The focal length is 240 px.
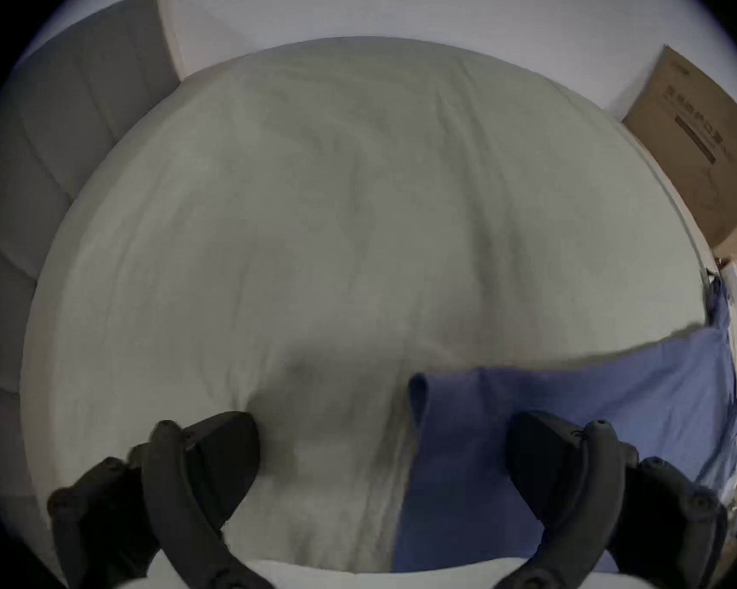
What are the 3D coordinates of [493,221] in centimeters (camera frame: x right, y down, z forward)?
(6.1, -3.6, 10.7)

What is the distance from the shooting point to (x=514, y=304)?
0.090 m

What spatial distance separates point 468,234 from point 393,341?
60mm

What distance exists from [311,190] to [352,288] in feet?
0.190

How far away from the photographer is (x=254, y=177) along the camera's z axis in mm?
119

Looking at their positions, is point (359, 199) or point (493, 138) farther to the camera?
point (493, 138)

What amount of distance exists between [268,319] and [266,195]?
0.067m

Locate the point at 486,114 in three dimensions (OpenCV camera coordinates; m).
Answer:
(0.099, -0.158, 0.159)

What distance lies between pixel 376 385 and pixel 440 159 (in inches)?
4.89

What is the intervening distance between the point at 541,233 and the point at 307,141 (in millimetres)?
146

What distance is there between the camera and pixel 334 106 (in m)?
0.153

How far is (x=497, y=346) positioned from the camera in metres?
0.083

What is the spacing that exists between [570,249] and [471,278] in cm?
7.2

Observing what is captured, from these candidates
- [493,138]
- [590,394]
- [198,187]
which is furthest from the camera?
[493,138]

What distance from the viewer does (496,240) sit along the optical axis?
10.2 centimetres

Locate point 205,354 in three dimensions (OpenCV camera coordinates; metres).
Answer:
(-0.065, 0.023, 0.082)

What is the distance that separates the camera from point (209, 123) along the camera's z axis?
15.8 centimetres

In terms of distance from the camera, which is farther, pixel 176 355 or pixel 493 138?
pixel 493 138

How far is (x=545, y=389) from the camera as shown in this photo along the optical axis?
0.076 meters

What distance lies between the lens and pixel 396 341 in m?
0.085

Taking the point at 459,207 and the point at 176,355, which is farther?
the point at 459,207

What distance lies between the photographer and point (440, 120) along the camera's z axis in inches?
5.74

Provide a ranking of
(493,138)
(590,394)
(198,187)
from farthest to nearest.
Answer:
(493,138) → (198,187) → (590,394)
